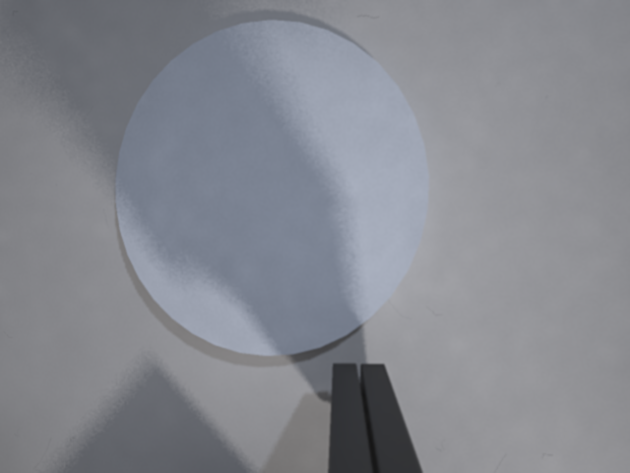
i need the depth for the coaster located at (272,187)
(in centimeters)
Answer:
roughly 10.0 centimeters
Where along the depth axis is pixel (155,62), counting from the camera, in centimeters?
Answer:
roughly 11.1 centimeters
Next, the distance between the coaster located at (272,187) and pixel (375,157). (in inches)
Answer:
roughly 1.2 inches
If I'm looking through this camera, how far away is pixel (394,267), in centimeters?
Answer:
roughly 9.3 centimeters
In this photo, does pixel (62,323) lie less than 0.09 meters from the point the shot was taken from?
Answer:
no
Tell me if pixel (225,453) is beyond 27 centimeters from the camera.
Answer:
no
